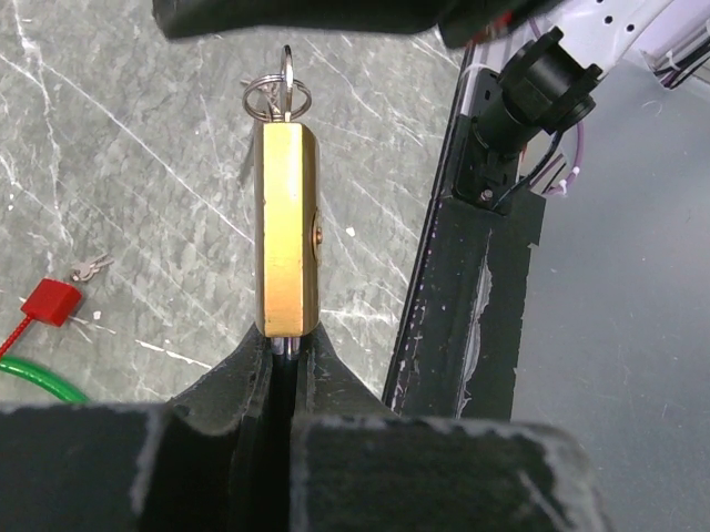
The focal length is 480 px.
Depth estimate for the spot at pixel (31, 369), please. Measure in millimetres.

About 343 mm.

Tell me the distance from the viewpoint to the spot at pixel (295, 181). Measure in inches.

Looks like 3.8 in.

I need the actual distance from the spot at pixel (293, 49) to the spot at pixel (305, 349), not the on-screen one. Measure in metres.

About 0.513 m.

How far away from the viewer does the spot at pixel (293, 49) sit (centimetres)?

I'd say 54.3 cm.

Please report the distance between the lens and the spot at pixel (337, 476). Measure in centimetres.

Roughly 3.1 cm.

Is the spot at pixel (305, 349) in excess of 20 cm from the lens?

Nope

